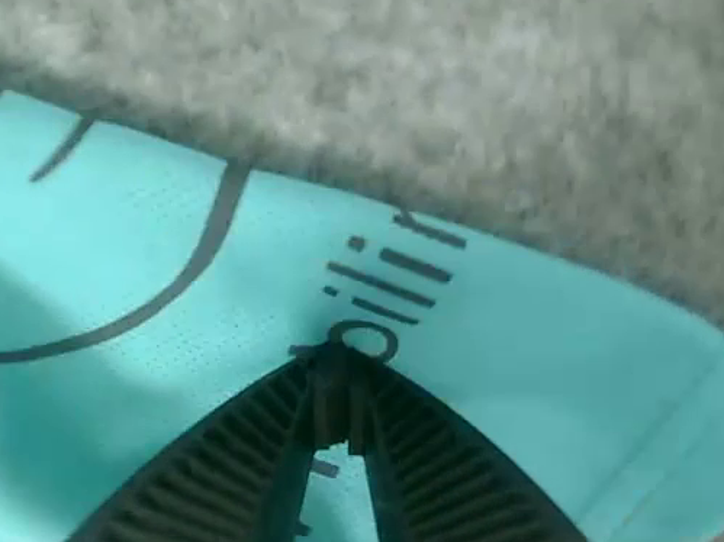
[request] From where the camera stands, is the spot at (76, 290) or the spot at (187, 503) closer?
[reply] the spot at (187, 503)
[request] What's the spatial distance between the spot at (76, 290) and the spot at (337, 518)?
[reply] 2.6 in
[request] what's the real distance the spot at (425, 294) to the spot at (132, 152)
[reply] 2.1 in
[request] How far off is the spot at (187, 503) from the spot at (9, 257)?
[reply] 2.1 in
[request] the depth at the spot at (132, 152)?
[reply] 4.1 in
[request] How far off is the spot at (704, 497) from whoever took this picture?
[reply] 4.7 in
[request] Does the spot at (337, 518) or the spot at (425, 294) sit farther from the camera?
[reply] the spot at (337, 518)
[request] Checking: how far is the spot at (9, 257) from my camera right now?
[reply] 4.4 in
